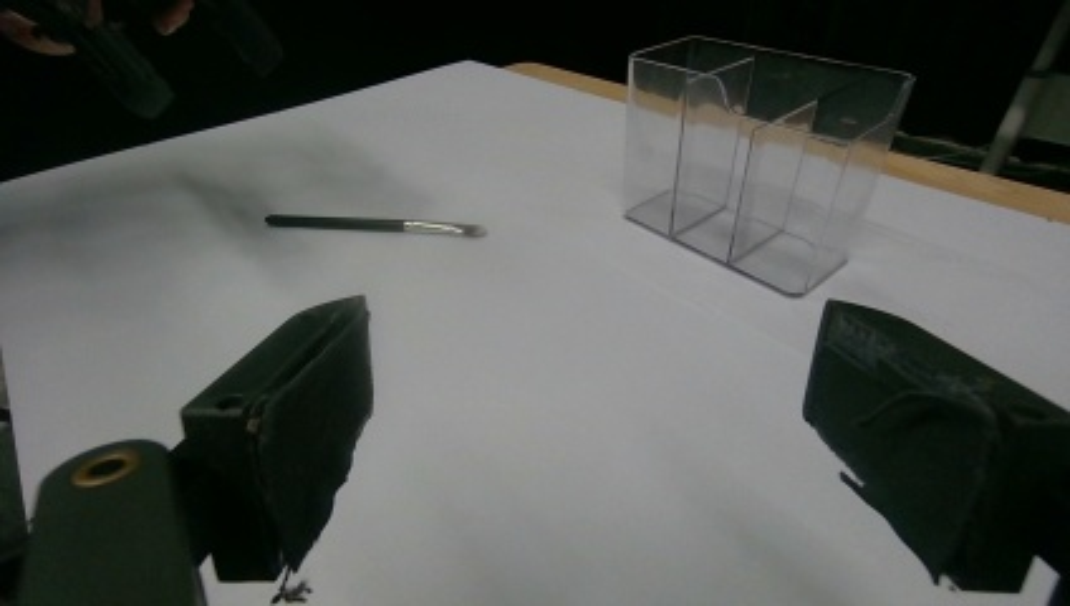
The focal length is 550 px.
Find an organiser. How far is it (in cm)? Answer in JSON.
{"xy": [763, 124], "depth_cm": 25.6}
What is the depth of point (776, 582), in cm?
17.5
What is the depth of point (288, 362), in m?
0.071
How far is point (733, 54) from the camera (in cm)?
31.2
